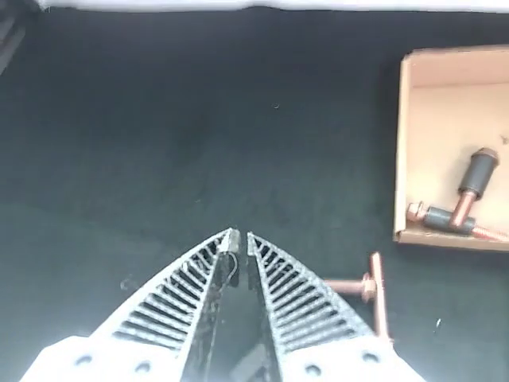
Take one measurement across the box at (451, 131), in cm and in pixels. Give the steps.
Physical size: about 15.7 cm
Edge pixels: (451, 48), (451, 246)
Size in the image = 246 - 48 = 198 px
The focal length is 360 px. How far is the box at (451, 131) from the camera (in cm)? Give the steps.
Distance = focal length * physical size / size in the image = 360 * 15.7 / 198 = 28.5 cm
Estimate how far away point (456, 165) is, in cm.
29.9
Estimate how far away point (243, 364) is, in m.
0.314
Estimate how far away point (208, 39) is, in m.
0.441
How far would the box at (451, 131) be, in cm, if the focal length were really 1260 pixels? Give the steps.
Distance = focal length * physical size / size in the image = 1260 * 15.7 / 198 = 99.9 cm
